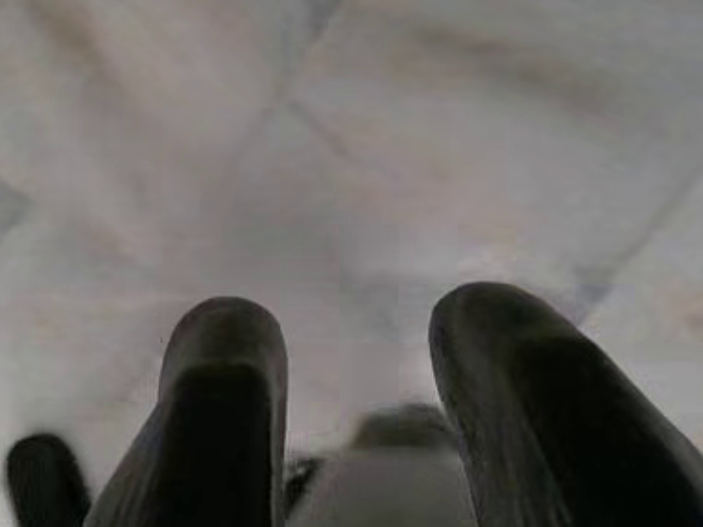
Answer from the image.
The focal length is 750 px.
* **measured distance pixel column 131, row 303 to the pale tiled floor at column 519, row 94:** 14.6 inches
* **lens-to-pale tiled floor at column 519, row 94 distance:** 25.2 inches
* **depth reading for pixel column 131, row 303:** 25.1 inches
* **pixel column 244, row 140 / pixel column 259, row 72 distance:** 2.4 inches
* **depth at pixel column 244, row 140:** 25.5 inches
